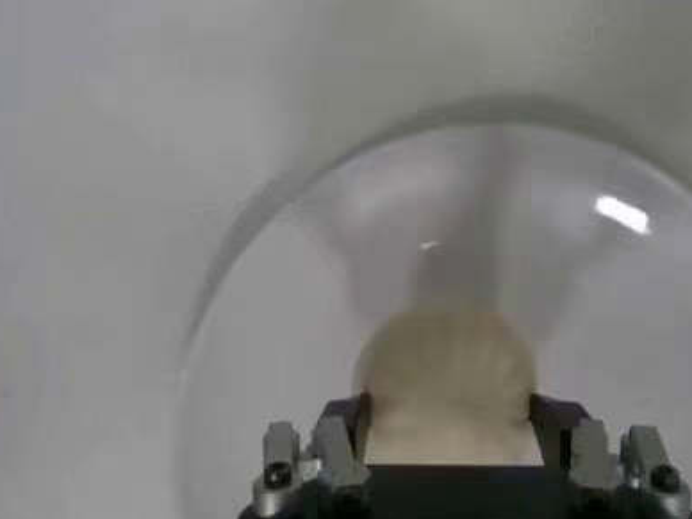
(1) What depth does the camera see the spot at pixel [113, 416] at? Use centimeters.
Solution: The camera is separated from the spot at pixel [113, 416] by 32.5 centimetres.
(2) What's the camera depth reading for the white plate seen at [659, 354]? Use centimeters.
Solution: The white plate seen at [659, 354] is at a depth of 29.5 centimetres.
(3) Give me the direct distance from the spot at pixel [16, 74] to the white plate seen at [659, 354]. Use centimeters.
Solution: The distance separating the spot at pixel [16, 74] and the white plate seen at [659, 354] is roughly 36.9 centimetres.
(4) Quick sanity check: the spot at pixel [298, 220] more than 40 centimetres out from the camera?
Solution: no
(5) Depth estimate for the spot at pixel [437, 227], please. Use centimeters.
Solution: The spot at pixel [437, 227] sits 30.0 centimetres from the camera.
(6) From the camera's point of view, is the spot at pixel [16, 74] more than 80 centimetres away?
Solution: no
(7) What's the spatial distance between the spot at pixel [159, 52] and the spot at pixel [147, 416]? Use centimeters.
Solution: The segment joining the spot at pixel [159, 52] and the spot at pixel [147, 416] has a length of 19.2 centimetres.
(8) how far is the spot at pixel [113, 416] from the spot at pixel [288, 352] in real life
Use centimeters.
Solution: Measured in 3D, the distance from the spot at pixel [288, 352] to the spot at pixel [113, 416] is 10.1 centimetres.
